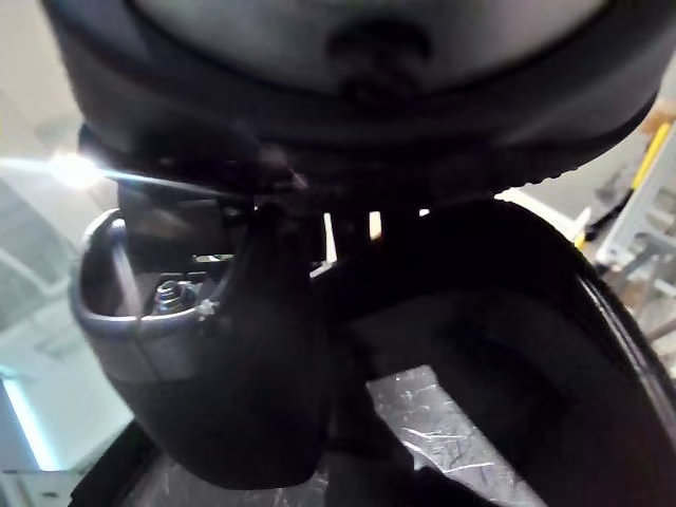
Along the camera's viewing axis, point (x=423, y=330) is 3.4 in out.
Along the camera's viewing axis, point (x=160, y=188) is 2.2 in out.
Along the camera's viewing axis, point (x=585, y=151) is 2.4 in out.
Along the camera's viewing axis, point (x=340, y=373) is 3.4 in out.
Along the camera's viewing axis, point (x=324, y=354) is 2.8 in out.
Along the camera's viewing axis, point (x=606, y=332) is 2.9 in out.
